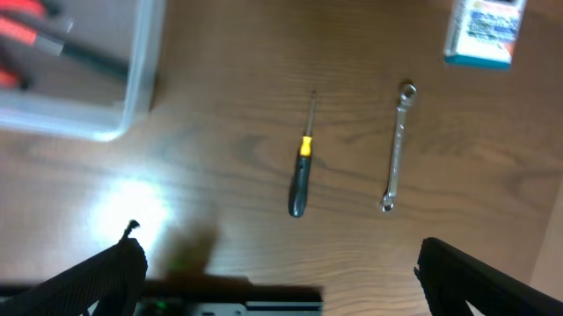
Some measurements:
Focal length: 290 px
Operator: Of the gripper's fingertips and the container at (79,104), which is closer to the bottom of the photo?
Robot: the gripper's fingertips
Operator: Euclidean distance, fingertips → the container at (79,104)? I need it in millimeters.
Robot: roughly 307 mm
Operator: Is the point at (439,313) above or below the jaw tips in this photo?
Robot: below
